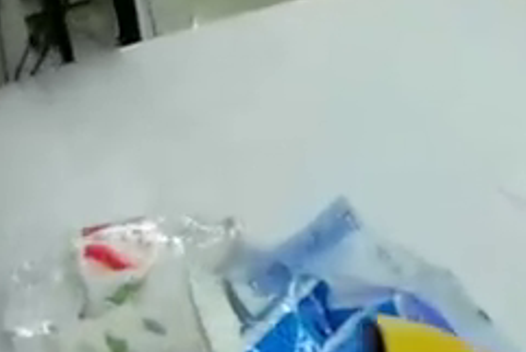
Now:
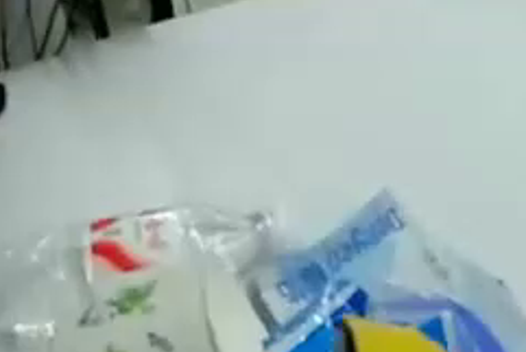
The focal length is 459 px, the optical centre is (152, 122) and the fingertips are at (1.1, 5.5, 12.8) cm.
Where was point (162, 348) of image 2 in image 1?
[157, 332]
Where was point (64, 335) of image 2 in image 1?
[64, 327]
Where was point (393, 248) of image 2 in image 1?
[351, 246]
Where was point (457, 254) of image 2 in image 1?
[407, 250]
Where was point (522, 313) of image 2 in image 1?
[470, 299]
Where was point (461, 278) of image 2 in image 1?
[412, 271]
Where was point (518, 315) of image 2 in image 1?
[466, 301]
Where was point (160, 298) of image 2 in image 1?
[151, 291]
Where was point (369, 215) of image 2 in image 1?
[328, 218]
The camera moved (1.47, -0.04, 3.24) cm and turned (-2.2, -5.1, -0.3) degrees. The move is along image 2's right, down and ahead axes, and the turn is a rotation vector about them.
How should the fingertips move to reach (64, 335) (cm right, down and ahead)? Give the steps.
Same point in image 1: (64, 327)
Lens distortion: large, but it mostly cancels out here
Without the rotation = (64, 327) rotated by (2.2, 5.1, 0.3) degrees = (106, 303)
Shift in x = 106 - 64 = 42 px
Pixels from centre = 106 - 152 = -46 px
Depth = (focal length * move right - pixels from centre * move ahead) / shift = (459 * 1.47 - (-46) * 3.24) / 42 = (674.73 - (-149.04)) / 42 = 823.77 / 42 = 19.6 cm
Right of the camera ≈ -4.1 cm
Down from the camera ≈ 10.0 cm
Offset = (right, down, depth) - fingertips = (-4.1, 10.0, 19.6) - (1.1, 5.5, 12.8) = (-5.2, 4.5, 6.8) cm
Between the fingers? no
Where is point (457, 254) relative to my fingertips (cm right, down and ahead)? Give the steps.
Same point in image 1: (407, 250)
Lens distortion: too large to triangulate
Estimated depth ≈ 22.7 cm
Right of the camera ≈ 18.6 cm
Down from the camera ≈ 8.1 cm
Offset = (right, down, depth) - fingertips = (18.6, 8.1, 22.7) - (1.1, 5.5, 12.8) = (17.5, 2.6, 9.9) cm
Between the fingers? no
